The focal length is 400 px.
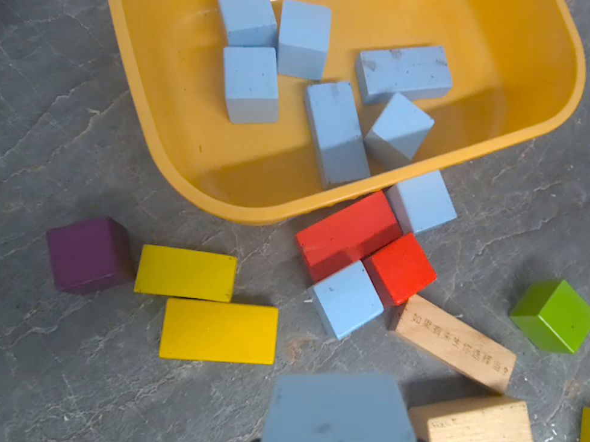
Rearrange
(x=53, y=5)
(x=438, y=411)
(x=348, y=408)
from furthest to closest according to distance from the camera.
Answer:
(x=53, y=5), (x=438, y=411), (x=348, y=408)

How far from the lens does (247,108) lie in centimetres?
24.0

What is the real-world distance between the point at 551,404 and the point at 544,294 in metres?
0.07

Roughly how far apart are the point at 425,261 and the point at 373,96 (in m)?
0.11

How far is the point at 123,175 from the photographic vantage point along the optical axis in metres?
0.25

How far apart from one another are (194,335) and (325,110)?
0.467 feet

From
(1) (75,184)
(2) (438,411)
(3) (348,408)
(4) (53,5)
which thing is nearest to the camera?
(3) (348,408)

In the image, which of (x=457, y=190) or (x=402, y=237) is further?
(x=457, y=190)

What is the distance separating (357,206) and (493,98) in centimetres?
13.3

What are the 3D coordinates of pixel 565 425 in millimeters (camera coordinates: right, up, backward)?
(172, -122, -240)

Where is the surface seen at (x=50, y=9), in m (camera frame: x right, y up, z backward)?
(-0.149, 0.122, -0.265)

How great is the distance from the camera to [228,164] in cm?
25.2

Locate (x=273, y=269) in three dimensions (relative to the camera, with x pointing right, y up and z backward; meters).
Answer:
(-0.012, -0.027, -0.245)

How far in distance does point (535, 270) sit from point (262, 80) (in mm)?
212

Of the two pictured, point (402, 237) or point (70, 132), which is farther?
point (70, 132)

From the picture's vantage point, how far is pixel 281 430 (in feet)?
0.27

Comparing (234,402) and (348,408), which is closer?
(348,408)

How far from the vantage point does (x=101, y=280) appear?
213 mm

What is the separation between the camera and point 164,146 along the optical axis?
0.19 metres

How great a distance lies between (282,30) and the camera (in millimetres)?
240

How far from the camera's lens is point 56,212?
9.50 inches

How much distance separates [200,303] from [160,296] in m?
0.03

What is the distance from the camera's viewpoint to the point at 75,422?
221 millimetres
